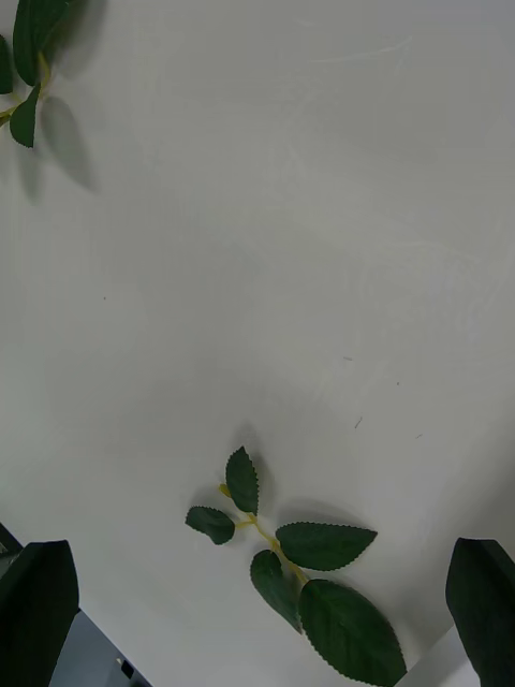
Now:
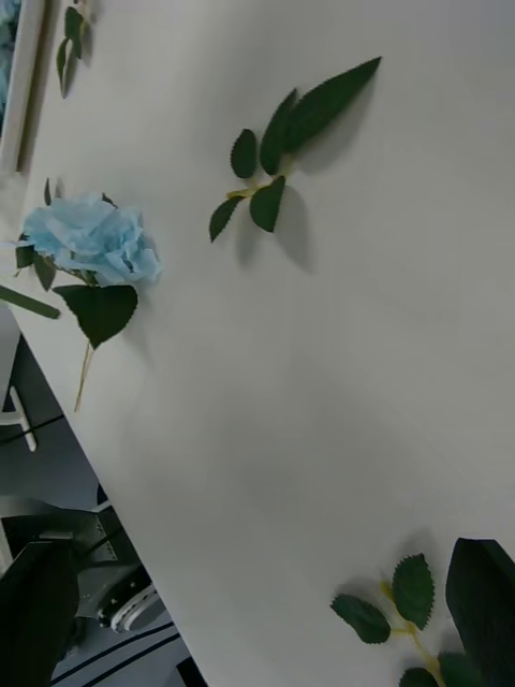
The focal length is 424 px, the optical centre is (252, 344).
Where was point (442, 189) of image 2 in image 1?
[193, 72]
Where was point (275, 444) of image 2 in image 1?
[104, 382]
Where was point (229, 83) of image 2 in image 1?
out of view
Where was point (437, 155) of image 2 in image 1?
[181, 35]
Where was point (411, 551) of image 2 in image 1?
[235, 447]
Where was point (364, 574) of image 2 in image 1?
[206, 483]
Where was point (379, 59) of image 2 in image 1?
out of view
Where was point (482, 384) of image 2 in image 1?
[262, 269]
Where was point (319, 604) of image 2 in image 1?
[177, 525]
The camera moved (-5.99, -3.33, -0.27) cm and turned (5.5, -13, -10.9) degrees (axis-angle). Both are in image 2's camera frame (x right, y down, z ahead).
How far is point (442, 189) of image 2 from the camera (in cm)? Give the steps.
Match in image 1: (193, 72)
Lens distortion: small
Without the rotation = (193, 72) rotated by (-5.5, 13, 10.9) degrees = (336, 127)
Disparity in x = 336 - 442 = -106 px
Pixels from centre = 336 - 252 = 84 px
Depth = (focal length * move right - pixels from centre * move ahead) / disparity = (424 * (-5.99) - 84 * (-0.27)) / (-106) = (-2539.76 - (-22.68)) / (-106) = -2517.08 / (-106) = 23.7 cm
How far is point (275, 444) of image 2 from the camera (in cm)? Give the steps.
Match in image 1: (104, 382)
Lens distortion: small
Without the rotation = (104, 382) rotated by (-5.5, 13, 10.9) degrees = (196, 402)
Disparity in x = 196 - 275 = -79 px
Pixels from centre = 196 - 252 = -56 px
Depth = (focal length * move right - pixels from centre * move ahead) / disparity = (424 * (-5.99) - (-56) * (-0.27)) / (-79) = (-2539.76 - 15.12) / (-79) = -2554.88 / (-79) = 32.3 cm
